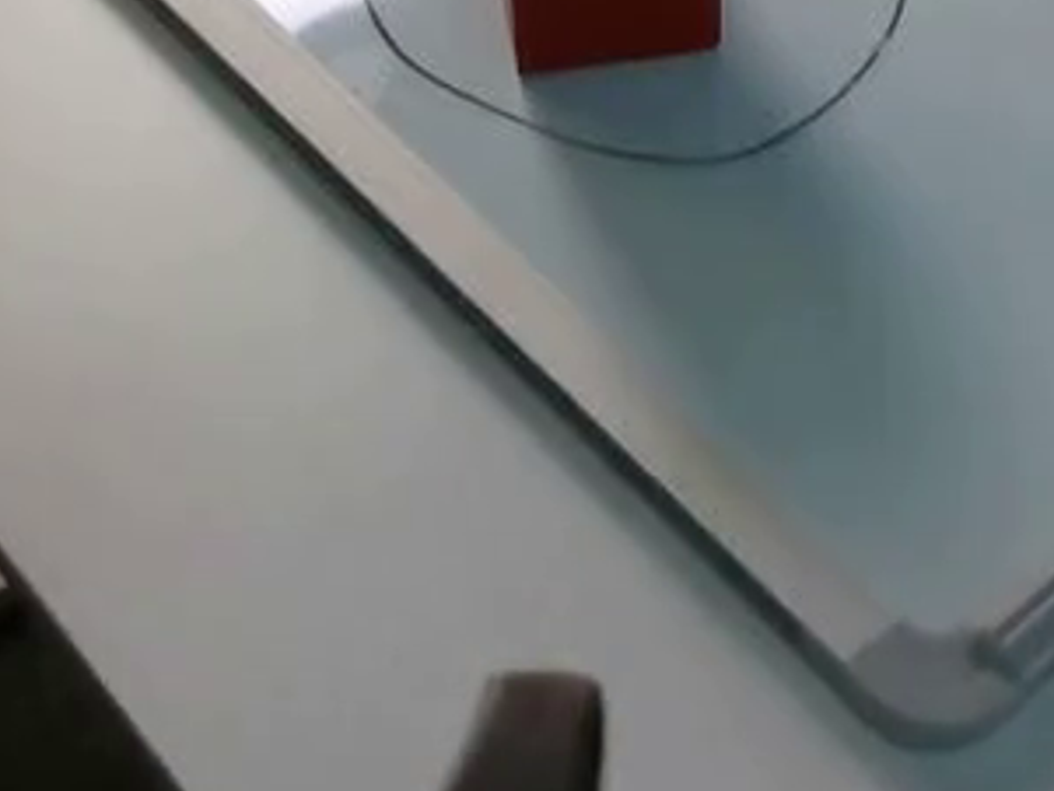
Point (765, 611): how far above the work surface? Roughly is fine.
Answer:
0 cm
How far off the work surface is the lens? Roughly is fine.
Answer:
39 cm
